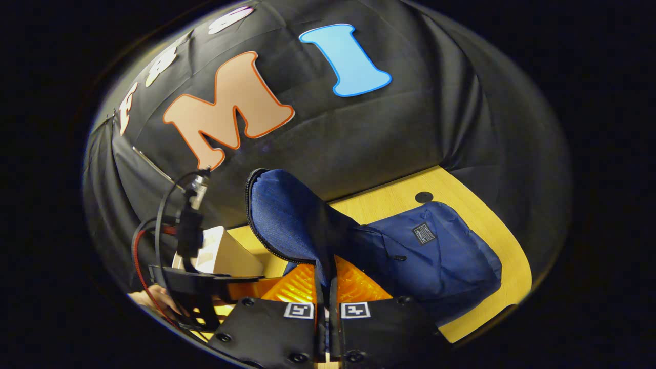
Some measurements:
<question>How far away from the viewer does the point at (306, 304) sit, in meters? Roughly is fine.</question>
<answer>I'd estimate 0.06 meters.</answer>
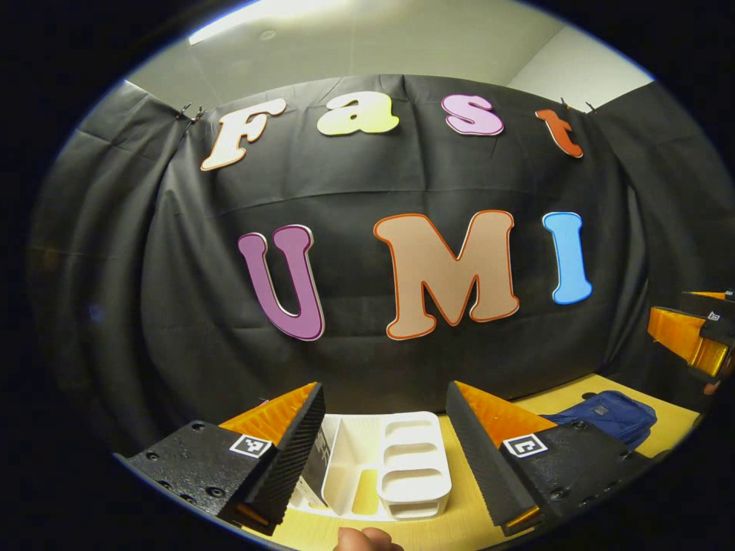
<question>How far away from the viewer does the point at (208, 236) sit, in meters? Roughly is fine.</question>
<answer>I'd estimate 0.62 meters.</answer>
